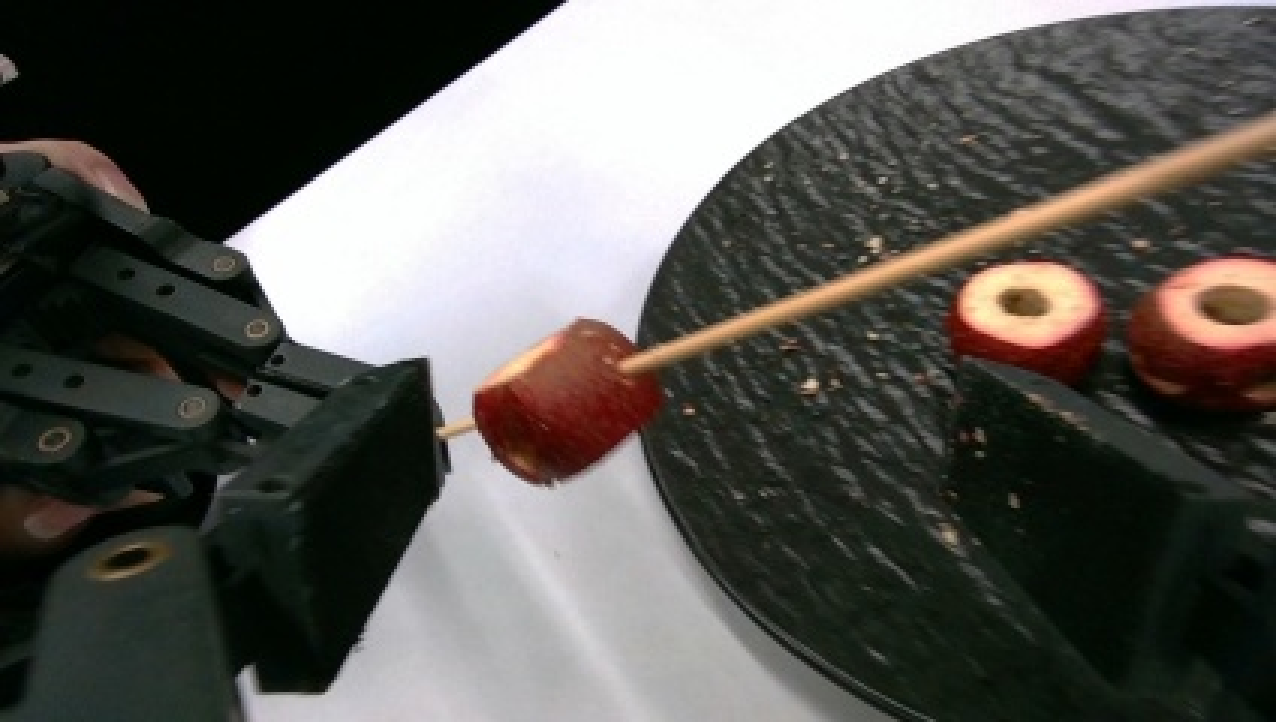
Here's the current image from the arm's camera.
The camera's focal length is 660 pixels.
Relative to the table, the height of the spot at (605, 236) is 0.0 centimetres.
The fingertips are 6.6 centimetres off the table.
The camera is 15.3 centimetres above the table.
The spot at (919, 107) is 2.0 centimetres above the table.
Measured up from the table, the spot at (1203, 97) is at 1.8 centimetres.
